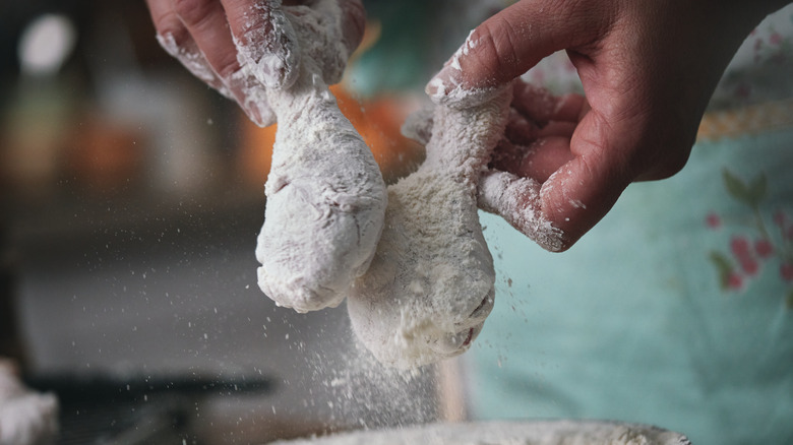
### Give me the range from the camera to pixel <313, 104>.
263 mm.

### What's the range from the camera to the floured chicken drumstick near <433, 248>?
257 mm.

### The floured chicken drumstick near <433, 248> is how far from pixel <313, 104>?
66 mm.

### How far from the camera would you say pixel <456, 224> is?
261 mm.

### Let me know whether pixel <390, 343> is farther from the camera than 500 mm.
No.

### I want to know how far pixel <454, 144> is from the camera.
274 mm.

